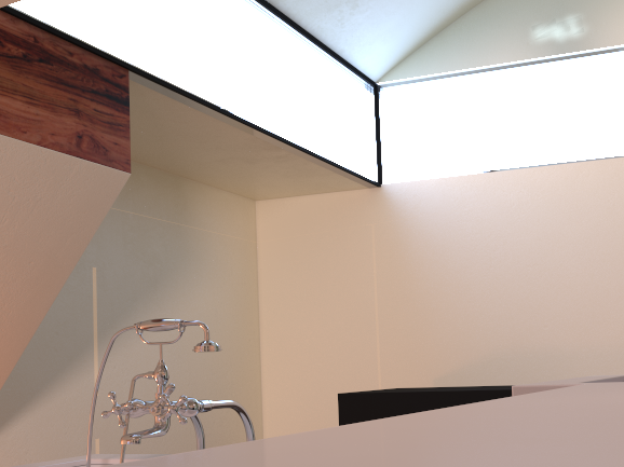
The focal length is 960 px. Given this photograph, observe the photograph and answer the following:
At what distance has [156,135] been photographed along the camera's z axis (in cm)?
419

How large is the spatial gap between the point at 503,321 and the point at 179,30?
2388mm

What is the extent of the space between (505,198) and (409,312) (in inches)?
32.0

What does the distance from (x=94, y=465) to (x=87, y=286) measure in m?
1.76

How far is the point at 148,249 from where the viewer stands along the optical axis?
4698 millimetres

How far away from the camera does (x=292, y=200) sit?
5.71 metres

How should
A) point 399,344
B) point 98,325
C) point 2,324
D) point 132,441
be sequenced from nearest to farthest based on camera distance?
point 132,441 → point 2,324 → point 98,325 → point 399,344

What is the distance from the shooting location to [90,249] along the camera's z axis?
428 centimetres

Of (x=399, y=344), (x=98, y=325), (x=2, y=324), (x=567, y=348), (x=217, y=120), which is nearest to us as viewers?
(x=2, y=324)

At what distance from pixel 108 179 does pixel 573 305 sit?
108 inches

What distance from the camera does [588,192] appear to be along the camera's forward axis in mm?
4993

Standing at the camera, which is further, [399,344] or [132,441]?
[399,344]

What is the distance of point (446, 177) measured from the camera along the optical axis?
5330mm

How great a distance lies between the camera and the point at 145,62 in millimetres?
3482

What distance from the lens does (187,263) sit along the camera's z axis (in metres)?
5.01

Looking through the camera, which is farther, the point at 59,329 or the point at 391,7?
the point at 391,7

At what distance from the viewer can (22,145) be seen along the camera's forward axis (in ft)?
9.09

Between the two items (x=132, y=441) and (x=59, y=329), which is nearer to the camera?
(x=132, y=441)

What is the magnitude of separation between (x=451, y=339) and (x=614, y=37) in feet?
5.94

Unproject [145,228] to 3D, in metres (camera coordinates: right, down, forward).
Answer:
(-0.81, -0.02, 4.70)

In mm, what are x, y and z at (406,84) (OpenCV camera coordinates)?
(543, -851, 5550)

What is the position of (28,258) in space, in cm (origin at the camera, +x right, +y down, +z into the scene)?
(-90, 8, 306)

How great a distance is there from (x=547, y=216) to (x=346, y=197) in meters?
1.17
